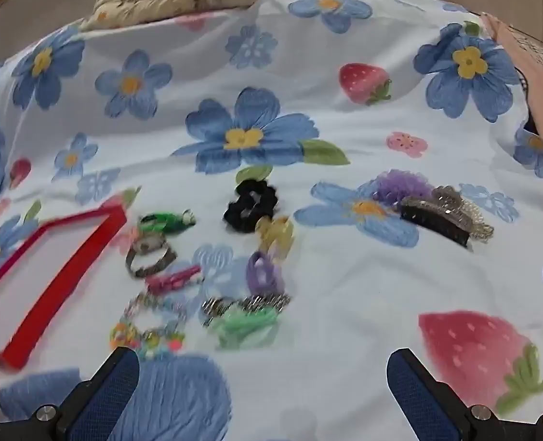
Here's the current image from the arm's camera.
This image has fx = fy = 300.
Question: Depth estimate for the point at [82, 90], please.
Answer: about 0.552 m

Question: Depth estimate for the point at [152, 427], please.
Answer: about 0.141 m

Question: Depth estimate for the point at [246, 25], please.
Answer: about 0.550 m

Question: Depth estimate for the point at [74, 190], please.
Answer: about 0.528 m

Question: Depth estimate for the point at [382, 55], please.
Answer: about 0.540 m

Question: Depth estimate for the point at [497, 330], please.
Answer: about 0.175 m

